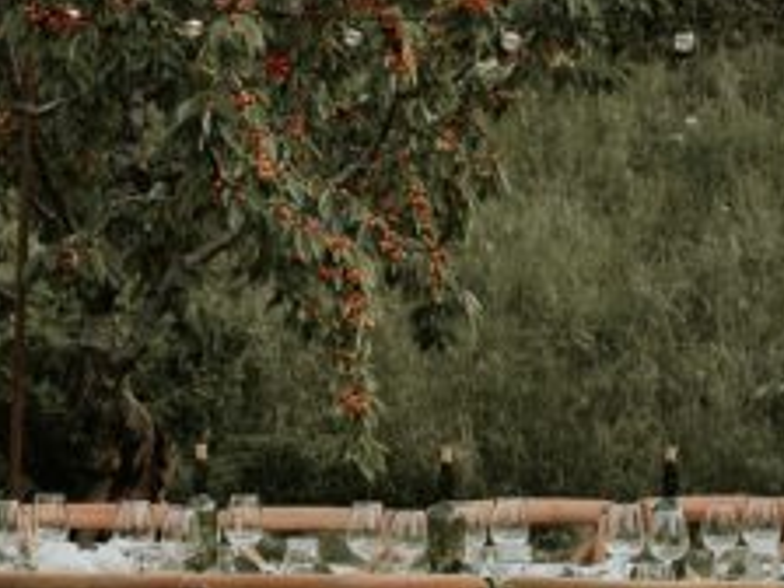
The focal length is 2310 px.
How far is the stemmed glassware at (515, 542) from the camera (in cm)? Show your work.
Opposite edges: (509, 498), (515, 576)
True span ≈ 19.0 cm
Span in pixels = √((515 - 509)² + (576 - 498)²) = 78 px
Depth = focal length · true span / span in pixels = 2310 · 19.0 / 78 = 562.7 cm
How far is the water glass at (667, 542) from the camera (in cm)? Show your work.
Opposite edges: (667, 499), (667, 577)
True span ≈ 18.6 cm
Span in pixels = 577 - 499 = 78 px
Depth = focal length · true span / span in pixels = 2310 · 18.6 / 78 = 550.8 cm
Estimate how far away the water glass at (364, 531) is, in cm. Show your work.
Opposite edges: (365, 501), (365, 570)
True span ≈ 16.6 cm
Span in pixels = 570 - 501 = 69 px
Depth = focal length · true span / span in pixels = 2310 · 16.6 / 69 = 555.7 cm
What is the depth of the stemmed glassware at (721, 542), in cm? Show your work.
Opposite edges: (714, 498), (731, 577)
True span ≈ 19.5 cm
Span in pixels = √((731 - 714)² + (577 - 498)²) = 81 px
Depth = focal length · true span / span in pixels = 2310 · 19.5 / 81 = 556.1 cm
